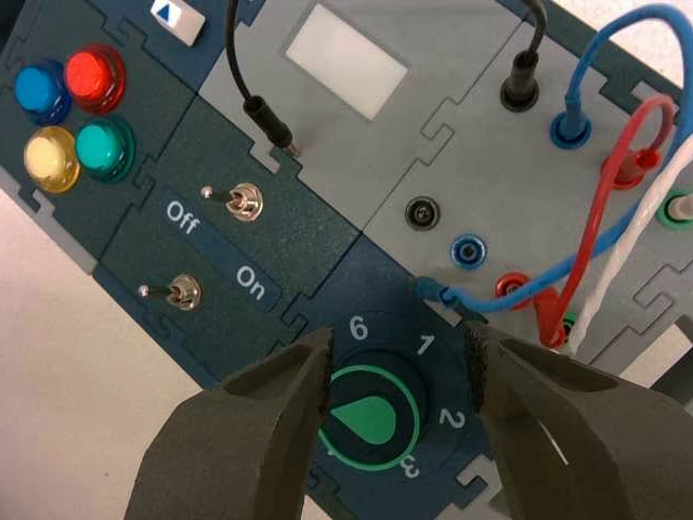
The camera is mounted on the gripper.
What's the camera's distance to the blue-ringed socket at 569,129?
15.2 cm

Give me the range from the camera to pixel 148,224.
22.4 cm

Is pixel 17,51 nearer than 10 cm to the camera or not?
no

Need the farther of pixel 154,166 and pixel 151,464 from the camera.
pixel 154,166

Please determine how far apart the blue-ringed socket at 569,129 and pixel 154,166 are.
17.9 cm

